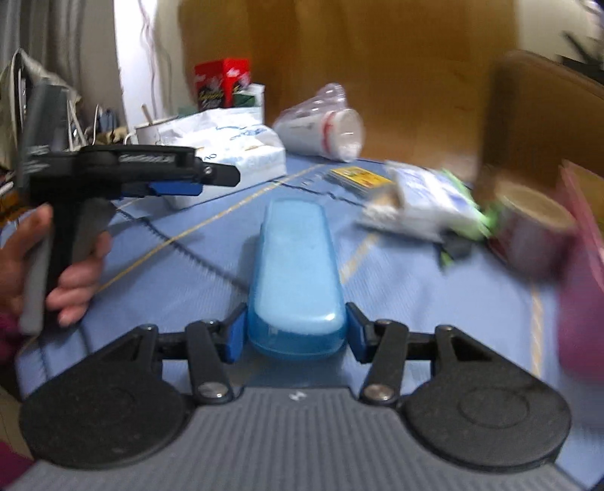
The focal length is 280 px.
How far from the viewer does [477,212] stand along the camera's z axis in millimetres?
230

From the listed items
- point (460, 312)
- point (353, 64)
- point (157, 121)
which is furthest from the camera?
point (157, 121)

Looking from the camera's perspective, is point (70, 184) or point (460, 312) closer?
point (70, 184)

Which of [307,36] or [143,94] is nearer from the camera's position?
[307,36]

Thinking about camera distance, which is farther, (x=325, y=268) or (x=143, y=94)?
(x=143, y=94)

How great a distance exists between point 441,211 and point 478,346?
18.4cm

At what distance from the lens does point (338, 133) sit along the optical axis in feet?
1.381

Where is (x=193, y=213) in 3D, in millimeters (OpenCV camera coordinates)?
(-116, -29, 308)

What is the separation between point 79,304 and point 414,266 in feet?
0.865

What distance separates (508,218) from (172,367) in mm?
278

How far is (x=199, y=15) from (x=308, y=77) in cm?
35.8

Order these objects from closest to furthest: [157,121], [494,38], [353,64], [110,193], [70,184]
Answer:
[70,184] → [110,193] → [494,38] → [353,64] → [157,121]

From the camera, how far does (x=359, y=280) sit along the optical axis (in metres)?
0.207

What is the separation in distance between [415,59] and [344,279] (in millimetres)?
416

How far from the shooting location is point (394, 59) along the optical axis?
1.311ft

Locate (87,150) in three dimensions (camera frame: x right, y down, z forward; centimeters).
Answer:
(-11.3, -4.8, 11.7)

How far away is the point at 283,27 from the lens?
0.463 m

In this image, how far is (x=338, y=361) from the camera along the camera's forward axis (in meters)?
0.150

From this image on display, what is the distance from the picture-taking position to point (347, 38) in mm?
418

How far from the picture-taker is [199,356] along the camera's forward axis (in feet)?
0.229

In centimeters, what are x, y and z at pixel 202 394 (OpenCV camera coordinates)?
(-2.1, 3.5, 5.4)

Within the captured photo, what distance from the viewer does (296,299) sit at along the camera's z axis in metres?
0.120

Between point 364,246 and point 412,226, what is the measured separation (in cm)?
4.7
